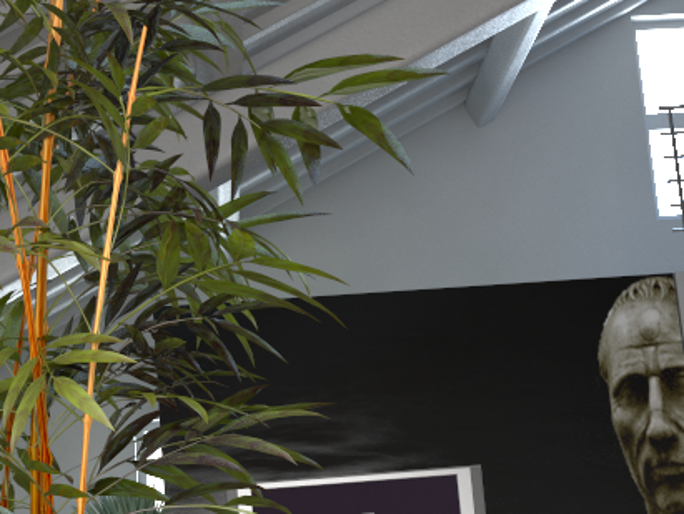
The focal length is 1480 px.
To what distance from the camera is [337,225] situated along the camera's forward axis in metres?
9.76

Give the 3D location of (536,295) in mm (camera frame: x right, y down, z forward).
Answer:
(1053, 209, 7990)

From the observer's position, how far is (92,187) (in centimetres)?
219

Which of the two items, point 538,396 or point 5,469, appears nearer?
point 5,469

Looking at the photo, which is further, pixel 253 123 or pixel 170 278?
pixel 253 123

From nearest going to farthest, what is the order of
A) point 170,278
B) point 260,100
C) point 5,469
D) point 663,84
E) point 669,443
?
point 170,278 < point 260,100 < point 5,469 < point 669,443 < point 663,84

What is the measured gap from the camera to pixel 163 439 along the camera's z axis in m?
2.06

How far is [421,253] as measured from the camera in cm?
975

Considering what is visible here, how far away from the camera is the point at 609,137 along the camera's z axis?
1006 cm

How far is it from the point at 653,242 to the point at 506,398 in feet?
8.30

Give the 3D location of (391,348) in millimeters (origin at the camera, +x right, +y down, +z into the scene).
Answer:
(266, 490, 7855)

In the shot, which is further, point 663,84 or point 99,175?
point 663,84

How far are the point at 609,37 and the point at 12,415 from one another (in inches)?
337

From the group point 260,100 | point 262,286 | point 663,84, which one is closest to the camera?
point 260,100

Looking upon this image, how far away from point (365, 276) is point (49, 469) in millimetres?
8019

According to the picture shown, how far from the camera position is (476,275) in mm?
9740

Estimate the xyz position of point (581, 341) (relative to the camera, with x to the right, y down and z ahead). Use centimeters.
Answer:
(129, 46, 794)

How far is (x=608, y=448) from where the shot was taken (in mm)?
7803

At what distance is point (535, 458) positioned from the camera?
7759 millimetres

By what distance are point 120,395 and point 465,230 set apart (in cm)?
782

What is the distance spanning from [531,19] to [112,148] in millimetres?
6455

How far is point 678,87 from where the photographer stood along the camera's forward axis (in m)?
10.3

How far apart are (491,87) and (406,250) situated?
1202mm
